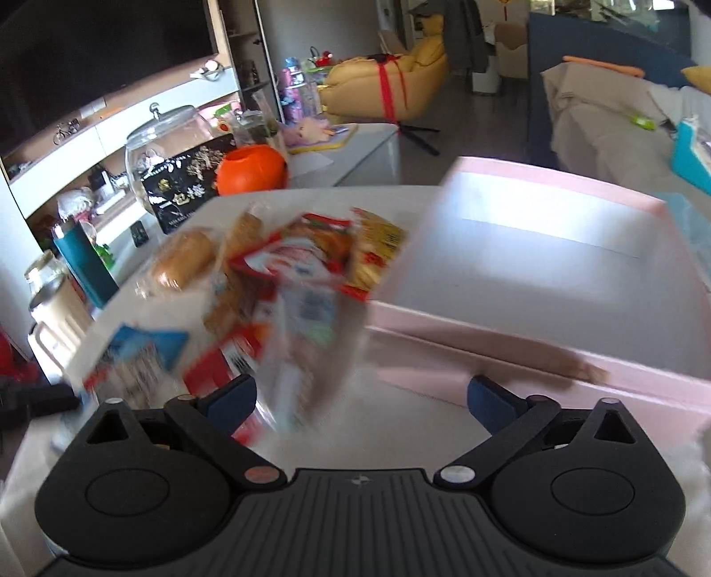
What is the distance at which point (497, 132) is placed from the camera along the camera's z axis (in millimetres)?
2031

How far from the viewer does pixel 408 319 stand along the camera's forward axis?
0.499 feet

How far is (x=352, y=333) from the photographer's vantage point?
0.227m

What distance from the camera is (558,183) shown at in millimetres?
244

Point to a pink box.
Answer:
[533,337]

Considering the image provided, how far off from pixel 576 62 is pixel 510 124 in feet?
4.016

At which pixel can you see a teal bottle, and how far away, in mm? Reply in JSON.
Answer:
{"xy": [86, 270], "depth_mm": 453}

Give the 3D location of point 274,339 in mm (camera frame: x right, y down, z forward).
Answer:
(-52, 26, 200)

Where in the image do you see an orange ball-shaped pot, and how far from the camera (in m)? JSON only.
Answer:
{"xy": [251, 171], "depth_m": 0.573}

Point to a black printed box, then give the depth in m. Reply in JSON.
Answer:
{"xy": [182, 190], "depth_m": 0.648}

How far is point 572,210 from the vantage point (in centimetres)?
24.9

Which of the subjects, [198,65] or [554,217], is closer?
[554,217]

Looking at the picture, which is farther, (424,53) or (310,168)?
(424,53)

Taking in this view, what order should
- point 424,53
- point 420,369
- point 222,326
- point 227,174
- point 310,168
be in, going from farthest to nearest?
1. point 424,53
2. point 310,168
3. point 227,174
4. point 222,326
5. point 420,369

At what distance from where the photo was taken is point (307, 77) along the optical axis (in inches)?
114.01

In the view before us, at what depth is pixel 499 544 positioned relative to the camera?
3.6cm

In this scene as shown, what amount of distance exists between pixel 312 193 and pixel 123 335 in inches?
10.79

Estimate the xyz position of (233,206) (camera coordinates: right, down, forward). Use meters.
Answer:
(-0.171, -0.125, 0.418)

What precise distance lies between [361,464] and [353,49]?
459.7cm

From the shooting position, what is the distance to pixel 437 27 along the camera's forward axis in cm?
127.2

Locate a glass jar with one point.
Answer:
(164, 142)

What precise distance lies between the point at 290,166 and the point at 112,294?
0.549 m
